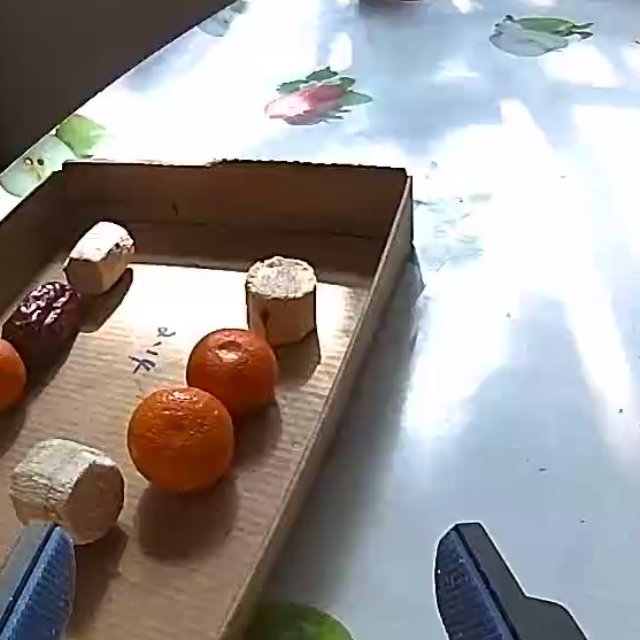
**Suppose a light puff of air blows the wrinkled date at (47,314) slightly toward the camera's left. Do the wrinkled date at (47,314) and the tan chunk at (277,287) end up closer together or further apart?**
further apart

**Which side of the tan chunk at (277,287), left or right, should a spoon go if it must sit between the tan chunk at (277,287) and the wrinkled date at (47,314) in the picture?**
left

